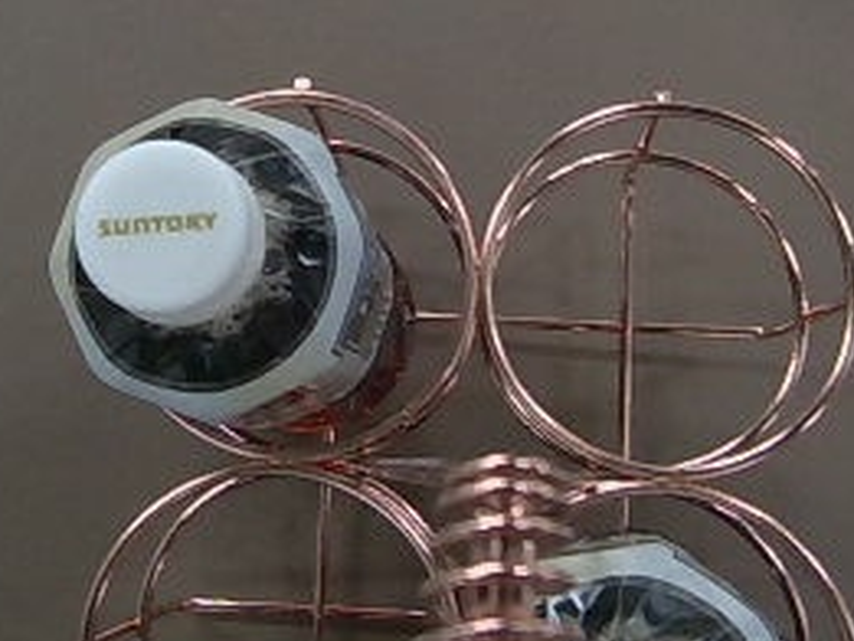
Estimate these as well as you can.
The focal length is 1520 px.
Q1. I need the width of the white cap at (168,230).
Options: 4.0cm | 1.9cm
A1. 4.0cm

